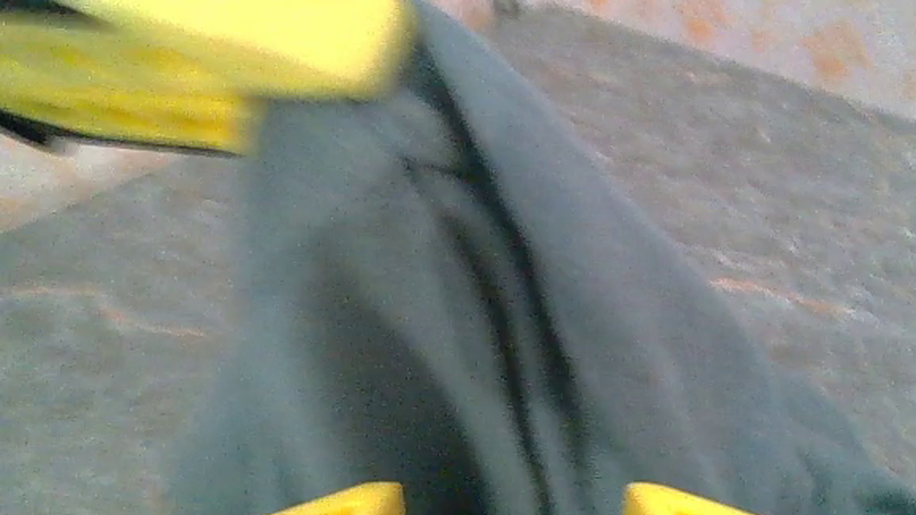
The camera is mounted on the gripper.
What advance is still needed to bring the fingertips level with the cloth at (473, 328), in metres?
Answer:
Still 0.026 m.
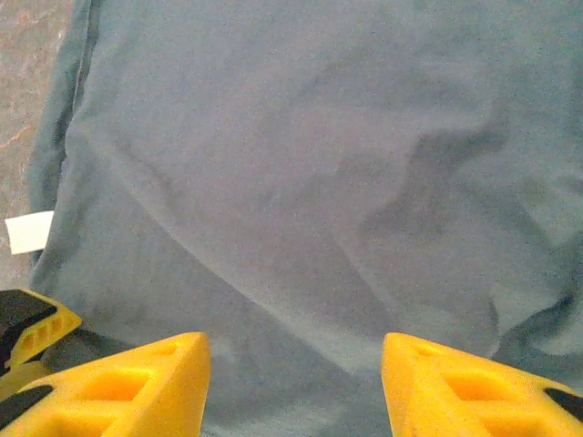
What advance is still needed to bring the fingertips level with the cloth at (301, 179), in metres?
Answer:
Still 0.128 m.
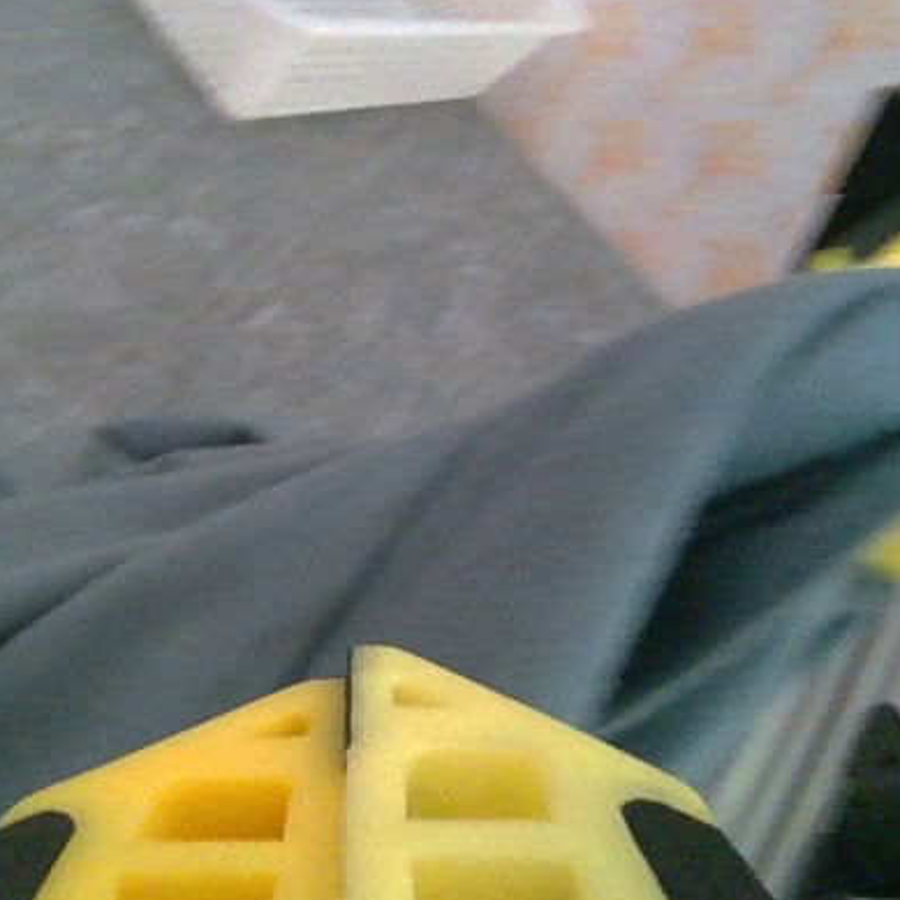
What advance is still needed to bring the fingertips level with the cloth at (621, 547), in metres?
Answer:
Still 0.013 m.
